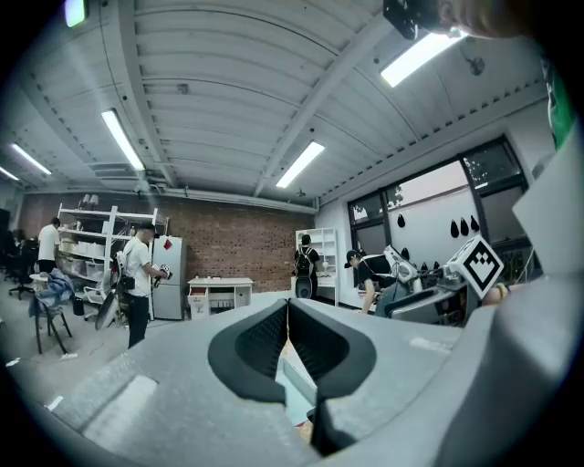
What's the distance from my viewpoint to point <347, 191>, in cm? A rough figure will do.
310 centimeters
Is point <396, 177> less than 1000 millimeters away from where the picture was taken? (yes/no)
no
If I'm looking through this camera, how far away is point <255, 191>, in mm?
3158 millimeters
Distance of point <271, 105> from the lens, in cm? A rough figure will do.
132 centimeters
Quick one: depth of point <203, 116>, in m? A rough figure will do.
1.31 meters
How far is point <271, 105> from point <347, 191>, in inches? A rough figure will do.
97 inches
